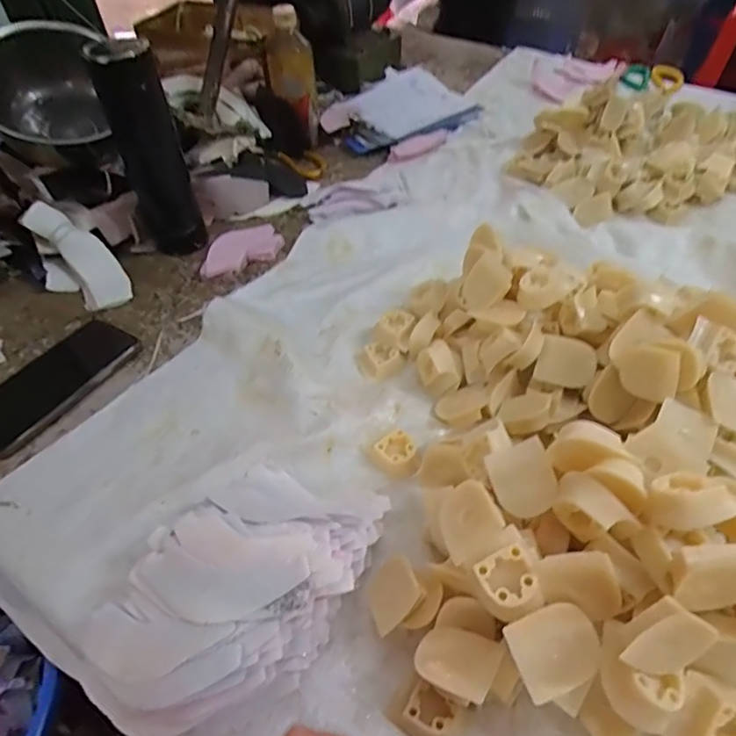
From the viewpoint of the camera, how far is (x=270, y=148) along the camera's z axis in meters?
0.848

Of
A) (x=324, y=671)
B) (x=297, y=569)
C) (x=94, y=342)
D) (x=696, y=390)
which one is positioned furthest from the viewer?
(x=94, y=342)

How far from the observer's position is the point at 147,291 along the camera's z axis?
0.610 metres

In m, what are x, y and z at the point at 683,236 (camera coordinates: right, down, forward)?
(0.355, -0.148, 0.582)

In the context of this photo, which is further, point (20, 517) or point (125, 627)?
point (20, 517)

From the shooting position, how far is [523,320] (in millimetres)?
464

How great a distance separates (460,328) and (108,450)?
1.107 ft

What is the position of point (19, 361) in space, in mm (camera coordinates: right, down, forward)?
(-357, -7, 531)

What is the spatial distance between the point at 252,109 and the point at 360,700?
79.6cm

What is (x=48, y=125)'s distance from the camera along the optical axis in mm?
765

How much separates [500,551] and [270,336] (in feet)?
1.017

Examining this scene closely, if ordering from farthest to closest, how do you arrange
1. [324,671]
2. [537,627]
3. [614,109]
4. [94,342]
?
[614,109] > [94,342] > [324,671] > [537,627]

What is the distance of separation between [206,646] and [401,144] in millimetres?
736

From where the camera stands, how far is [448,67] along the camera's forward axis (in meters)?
1.031

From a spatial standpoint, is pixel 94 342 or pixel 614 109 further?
pixel 614 109

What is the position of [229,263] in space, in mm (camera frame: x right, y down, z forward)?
(-167, -125, 623)

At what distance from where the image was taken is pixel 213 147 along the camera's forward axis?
778 millimetres

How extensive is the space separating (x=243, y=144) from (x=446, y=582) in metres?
0.686

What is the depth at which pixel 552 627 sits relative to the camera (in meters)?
0.274

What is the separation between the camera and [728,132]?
791 millimetres

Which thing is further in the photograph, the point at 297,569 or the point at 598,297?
the point at 598,297

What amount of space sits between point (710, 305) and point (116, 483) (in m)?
0.496

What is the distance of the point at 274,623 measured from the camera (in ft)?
0.974
